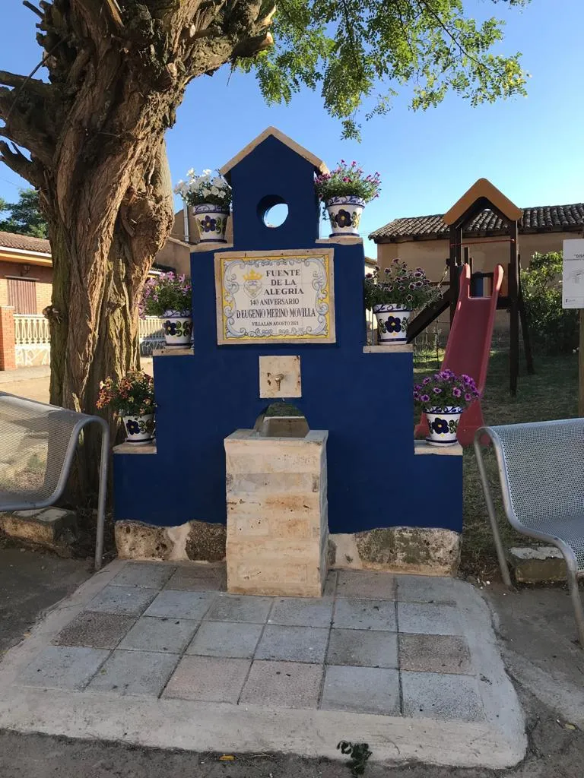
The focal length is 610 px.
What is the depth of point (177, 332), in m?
4.086
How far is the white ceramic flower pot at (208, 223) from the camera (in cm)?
393.9
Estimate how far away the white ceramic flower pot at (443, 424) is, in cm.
386.7
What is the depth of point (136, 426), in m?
4.211
